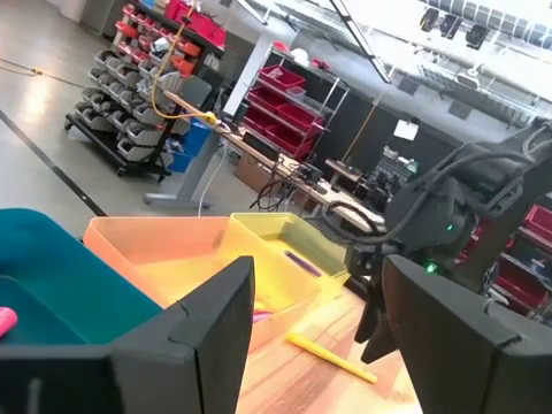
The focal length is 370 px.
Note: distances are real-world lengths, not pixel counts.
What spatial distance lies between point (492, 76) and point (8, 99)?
4947mm

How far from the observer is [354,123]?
5064 millimetres

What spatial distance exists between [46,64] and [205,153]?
2.618 meters

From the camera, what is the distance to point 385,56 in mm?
5161

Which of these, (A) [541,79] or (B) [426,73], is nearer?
(A) [541,79]

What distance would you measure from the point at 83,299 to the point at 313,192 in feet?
5.986

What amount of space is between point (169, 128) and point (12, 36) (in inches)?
118.39

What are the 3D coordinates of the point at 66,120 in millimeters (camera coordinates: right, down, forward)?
(-1790, -741, 3225)

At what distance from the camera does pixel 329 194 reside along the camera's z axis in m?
2.250

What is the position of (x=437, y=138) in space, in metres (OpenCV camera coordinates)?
(2.095, -0.886, 4.751)

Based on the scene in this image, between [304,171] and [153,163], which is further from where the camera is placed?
[153,163]

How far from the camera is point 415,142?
4816mm

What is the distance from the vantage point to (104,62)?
3074 mm

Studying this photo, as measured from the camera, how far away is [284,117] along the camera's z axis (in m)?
5.198

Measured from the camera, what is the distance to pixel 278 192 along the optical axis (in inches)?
121.33

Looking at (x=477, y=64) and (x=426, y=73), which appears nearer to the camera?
(x=477, y=64)

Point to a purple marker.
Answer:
(303, 265)

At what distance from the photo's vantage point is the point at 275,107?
17.182ft
